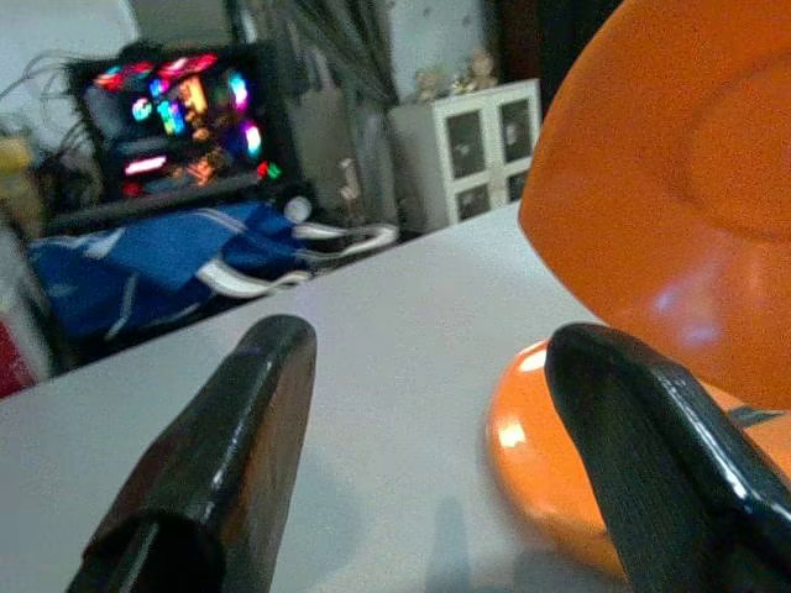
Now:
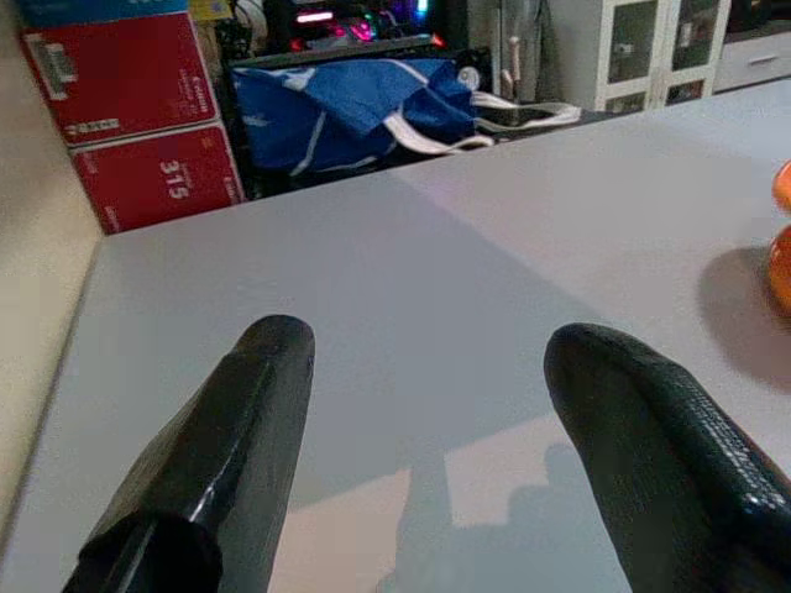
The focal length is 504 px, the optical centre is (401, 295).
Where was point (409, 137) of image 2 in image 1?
[227, 284]
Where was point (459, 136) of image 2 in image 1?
[282, 271]
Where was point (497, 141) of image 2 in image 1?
[314, 274]
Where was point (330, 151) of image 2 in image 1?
[146, 308]
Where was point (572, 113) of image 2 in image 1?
[389, 234]
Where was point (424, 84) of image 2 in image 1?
[239, 230]
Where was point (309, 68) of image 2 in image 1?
[117, 230]
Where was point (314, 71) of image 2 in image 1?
[120, 234]
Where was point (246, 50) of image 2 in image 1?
[78, 200]
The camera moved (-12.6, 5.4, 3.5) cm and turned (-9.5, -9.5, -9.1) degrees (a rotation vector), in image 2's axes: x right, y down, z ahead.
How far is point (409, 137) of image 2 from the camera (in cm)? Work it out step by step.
Same point in image 1: (227, 284)
Lens distortion: small
With the camera's turn undone = (227, 284) rotated by (9.5, 9.5, 9.1) degrees = (324, 181)
Parallax in x = 324 - 409 = -85 px
Pixels from centre = 324 - 401 = -77 px
Depth = (focal length × move right - pixels from centre × move ahead) / parallax = (504 × (-12.6) - (-77) × 3.5) / (-85) = (-6350.4 - (-269.5)) / (-85) = -6080.9 / (-85) = 71.5 cm
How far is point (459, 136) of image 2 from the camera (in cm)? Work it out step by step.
Same point in image 1: (282, 271)
Lens distortion: small
With the camera's turn undone = (282, 271) rotated by (9.5, 9.5, 9.1) degrees = (378, 175)
Parallax in x = 378 - 459 = -81 px
Pixels from centre = 378 - 401 = -23 px
Depth = (focal length × move right - pixels from centre × move ahead) / parallax = (504 × (-12.6) - (-23) × 3.5) / (-81) = (-6350.4 - (-80.5)) / (-81) = -6269.9 / (-81) = 77.4 cm
